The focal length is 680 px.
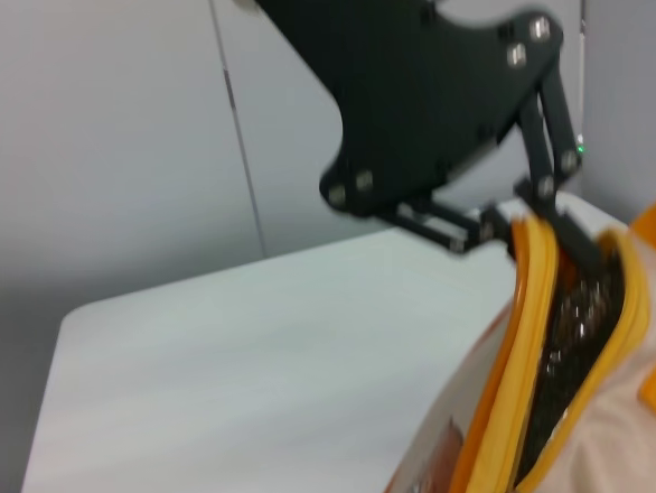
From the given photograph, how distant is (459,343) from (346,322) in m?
0.108

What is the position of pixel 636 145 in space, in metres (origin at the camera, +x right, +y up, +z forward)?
(0.320, 0.105, 0.706)

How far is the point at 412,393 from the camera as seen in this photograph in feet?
1.666

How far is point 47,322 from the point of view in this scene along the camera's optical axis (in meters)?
0.762

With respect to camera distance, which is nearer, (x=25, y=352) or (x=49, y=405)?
(x=49, y=405)

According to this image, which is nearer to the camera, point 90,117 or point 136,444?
point 136,444

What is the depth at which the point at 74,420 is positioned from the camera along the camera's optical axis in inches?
21.37

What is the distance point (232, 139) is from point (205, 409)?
1.044 feet

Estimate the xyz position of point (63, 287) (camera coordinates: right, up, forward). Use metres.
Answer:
(-0.290, -0.045, 0.752)

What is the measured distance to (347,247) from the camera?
2.456ft

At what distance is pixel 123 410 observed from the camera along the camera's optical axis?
1.786ft

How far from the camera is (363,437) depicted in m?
0.475

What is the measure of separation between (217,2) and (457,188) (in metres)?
0.344

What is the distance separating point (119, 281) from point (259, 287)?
176mm

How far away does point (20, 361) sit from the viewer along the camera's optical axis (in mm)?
774

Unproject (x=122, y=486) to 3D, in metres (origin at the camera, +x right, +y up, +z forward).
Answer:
(-0.140, -0.164, 0.468)

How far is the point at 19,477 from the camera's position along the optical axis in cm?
83.1

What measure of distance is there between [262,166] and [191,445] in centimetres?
35.1

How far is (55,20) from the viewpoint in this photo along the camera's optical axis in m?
0.654

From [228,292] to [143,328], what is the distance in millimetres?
90
